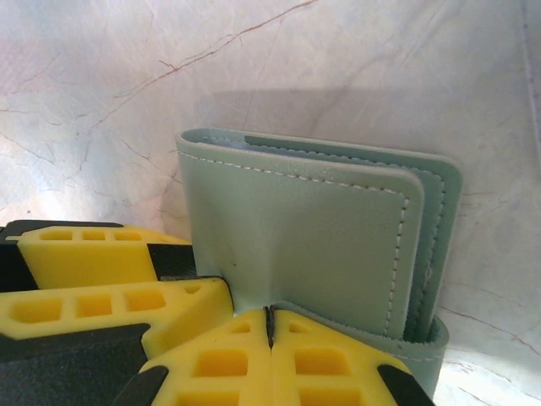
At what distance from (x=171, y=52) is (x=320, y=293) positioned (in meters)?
0.09

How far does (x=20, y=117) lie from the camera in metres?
0.18

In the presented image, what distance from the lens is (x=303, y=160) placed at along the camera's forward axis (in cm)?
7.2

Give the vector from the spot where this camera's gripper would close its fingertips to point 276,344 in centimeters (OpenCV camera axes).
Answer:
(0.1, -0.5, -2.3)

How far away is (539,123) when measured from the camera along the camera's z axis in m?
0.06

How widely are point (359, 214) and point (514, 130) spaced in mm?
34

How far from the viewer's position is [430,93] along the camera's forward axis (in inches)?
2.78

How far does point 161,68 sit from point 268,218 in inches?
2.65

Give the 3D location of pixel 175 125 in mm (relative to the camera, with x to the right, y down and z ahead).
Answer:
(-32, -28, 117)

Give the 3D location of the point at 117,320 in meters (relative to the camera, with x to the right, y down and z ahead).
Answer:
(-0.035, 0.027, 0.077)

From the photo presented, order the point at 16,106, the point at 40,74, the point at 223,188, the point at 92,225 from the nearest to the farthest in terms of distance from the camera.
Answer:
the point at 223,188 < the point at 92,225 < the point at 40,74 < the point at 16,106

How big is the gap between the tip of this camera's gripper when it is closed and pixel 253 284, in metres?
0.01

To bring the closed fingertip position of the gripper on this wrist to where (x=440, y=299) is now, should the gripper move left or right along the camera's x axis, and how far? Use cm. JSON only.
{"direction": "right", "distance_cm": 4.4}

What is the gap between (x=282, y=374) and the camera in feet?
0.20

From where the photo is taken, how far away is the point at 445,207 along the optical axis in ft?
0.24

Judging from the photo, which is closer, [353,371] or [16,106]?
[353,371]

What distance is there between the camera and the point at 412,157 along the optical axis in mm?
75

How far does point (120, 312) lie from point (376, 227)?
6.3 cm

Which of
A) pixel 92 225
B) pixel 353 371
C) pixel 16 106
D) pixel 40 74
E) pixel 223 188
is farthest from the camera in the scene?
pixel 16 106

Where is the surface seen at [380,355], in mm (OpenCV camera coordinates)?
(23, 30, 65)

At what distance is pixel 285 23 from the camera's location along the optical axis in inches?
3.25

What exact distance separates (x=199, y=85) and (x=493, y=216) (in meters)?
0.09

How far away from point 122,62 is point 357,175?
0.10 meters

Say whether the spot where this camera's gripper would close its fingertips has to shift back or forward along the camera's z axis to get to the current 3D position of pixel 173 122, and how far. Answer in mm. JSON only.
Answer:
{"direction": "forward", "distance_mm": 24}

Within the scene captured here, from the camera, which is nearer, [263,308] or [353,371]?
[353,371]

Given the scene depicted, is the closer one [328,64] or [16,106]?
[328,64]

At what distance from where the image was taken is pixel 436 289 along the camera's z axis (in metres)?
0.08
